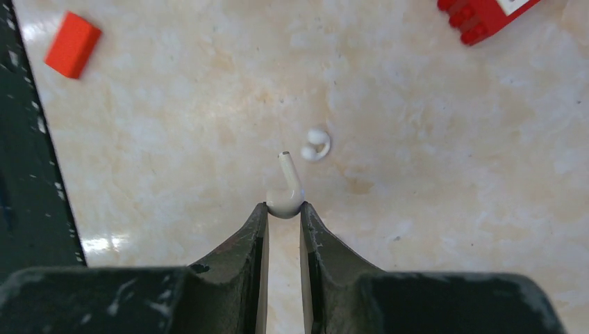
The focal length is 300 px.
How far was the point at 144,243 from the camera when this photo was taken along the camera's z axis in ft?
0.949

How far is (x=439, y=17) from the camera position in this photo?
238 millimetres

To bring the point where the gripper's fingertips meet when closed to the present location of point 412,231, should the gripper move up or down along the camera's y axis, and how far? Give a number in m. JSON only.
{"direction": "down", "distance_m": 0.035}

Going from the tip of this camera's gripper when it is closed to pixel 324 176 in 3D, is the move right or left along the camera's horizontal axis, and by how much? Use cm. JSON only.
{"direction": "right", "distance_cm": 3.0}

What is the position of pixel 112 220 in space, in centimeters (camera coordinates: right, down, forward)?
(-17.7, 5.0, 28.9)

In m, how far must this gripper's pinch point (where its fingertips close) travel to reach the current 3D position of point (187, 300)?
0.115

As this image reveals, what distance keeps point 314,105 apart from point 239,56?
0.252 ft

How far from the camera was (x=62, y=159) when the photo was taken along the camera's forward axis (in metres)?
0.284

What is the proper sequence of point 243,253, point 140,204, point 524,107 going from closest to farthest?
point 243,253, point 524,107, point 140,204

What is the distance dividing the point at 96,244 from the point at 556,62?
437mm

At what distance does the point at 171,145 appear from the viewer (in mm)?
273

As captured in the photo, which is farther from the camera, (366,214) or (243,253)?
(366,214)

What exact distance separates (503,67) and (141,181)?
0.329 m

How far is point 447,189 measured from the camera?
25.7cm

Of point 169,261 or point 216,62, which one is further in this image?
point 169,261

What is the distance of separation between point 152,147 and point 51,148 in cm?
10.2

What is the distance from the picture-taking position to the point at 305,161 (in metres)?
0.264

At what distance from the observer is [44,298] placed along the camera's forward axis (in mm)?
31

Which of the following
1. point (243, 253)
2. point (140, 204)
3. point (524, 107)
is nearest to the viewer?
point (243, 253)

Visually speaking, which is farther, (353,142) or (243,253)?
(353,142)

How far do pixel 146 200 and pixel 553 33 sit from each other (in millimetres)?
371

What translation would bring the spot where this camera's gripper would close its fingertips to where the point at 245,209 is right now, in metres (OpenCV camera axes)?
(-0.041, 0.016, 0.127)

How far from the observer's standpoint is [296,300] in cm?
28.4

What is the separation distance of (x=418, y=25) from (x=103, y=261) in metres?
0.361

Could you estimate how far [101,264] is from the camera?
297 millimetres

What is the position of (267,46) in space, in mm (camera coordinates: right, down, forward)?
(-23, -103, 253)

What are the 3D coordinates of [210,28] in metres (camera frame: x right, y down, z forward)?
(-0.072, -0.120, 0.255)
